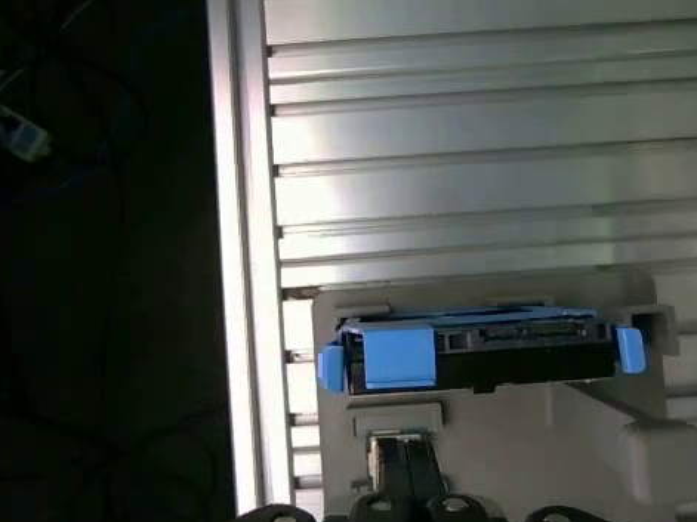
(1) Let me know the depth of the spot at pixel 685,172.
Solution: about 36.9 cm
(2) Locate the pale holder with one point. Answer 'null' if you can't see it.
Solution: 558,451
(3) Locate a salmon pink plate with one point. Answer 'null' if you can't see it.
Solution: null
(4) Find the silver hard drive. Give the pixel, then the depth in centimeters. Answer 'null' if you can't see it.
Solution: null
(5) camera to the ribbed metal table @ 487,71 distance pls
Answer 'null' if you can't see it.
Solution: about 37.3 cm
